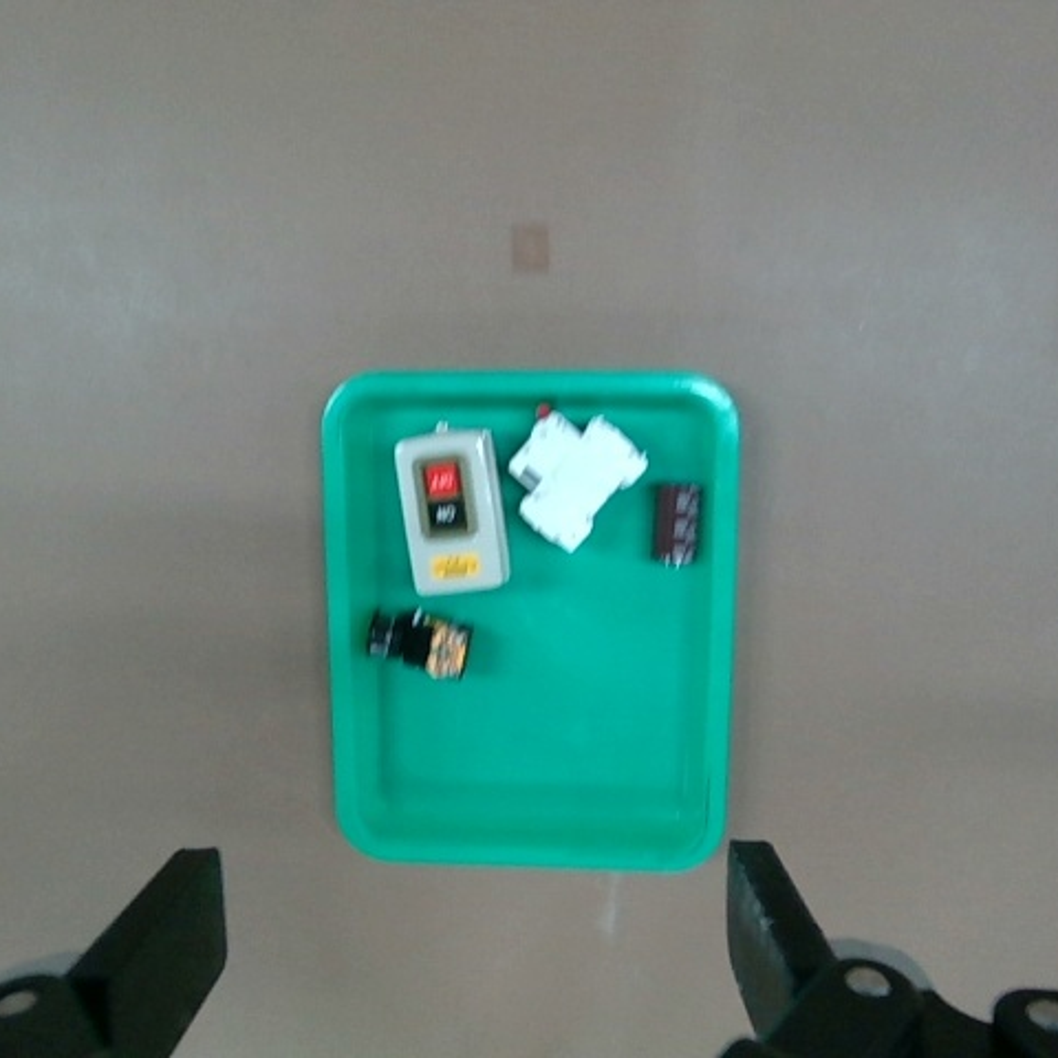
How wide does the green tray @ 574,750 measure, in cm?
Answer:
26.2 centimeters
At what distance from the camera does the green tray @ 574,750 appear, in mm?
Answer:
594 millimeters
